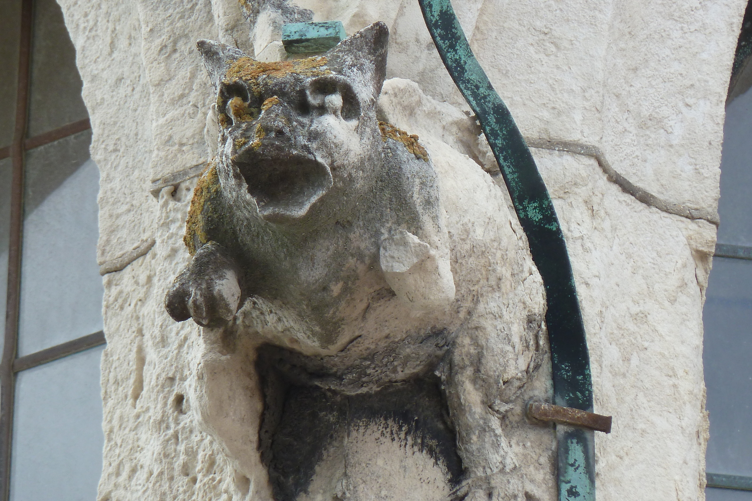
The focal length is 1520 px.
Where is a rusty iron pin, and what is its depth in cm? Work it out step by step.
Pixel: (567, 416)
Opposite edges: (526, 408), (611, 424)
Span in the image = √((611 - 526)² + (424 - 408)²) = 86 px
Physical span ≈ 8.0 cm
Distance = focal length × physical span / span in the image = 1520 × 8.0 / 86 = 141.4 cm
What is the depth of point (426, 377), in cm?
138.9
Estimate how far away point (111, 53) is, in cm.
184.3
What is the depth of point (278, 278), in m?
1.269
